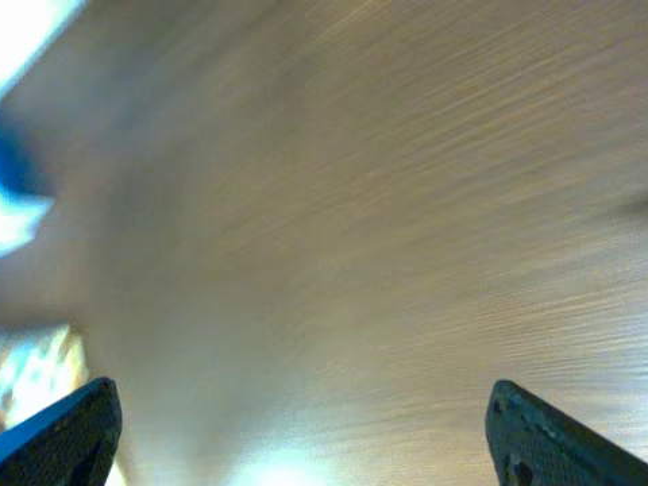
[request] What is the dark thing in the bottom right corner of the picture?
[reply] One of my gripper fingers
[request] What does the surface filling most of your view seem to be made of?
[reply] Wood, or a wood-look material
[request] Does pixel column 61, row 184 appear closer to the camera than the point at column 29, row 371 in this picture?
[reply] Yes.
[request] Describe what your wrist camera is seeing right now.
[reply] The view is blurry and mostly filled by a brown, wood-grained surface with light glaring off it near the bottom. My two dark gripper fingers show at the lower corners. Along the left edge there are partly visible items, including something blue and white and something pale with yellowish edges.
